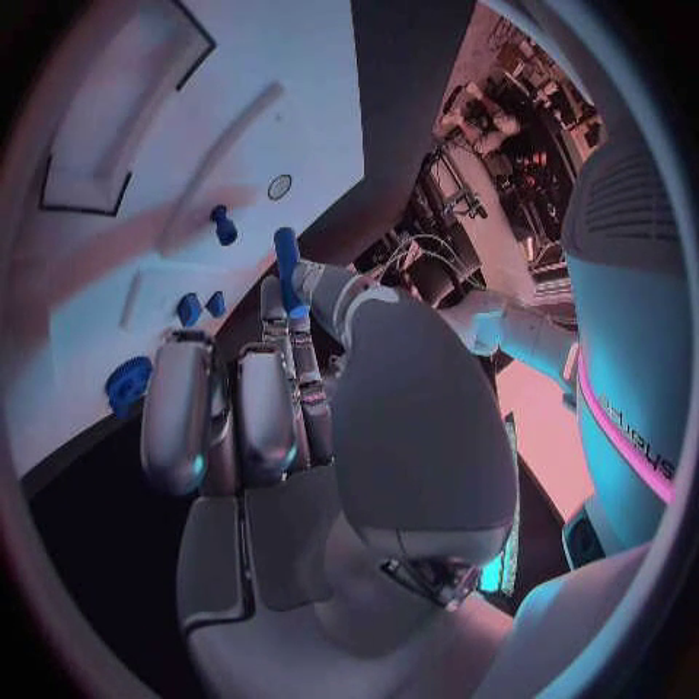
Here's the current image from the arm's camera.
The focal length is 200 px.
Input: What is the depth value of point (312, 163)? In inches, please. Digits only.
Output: 5
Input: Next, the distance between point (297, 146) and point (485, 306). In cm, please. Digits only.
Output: 50
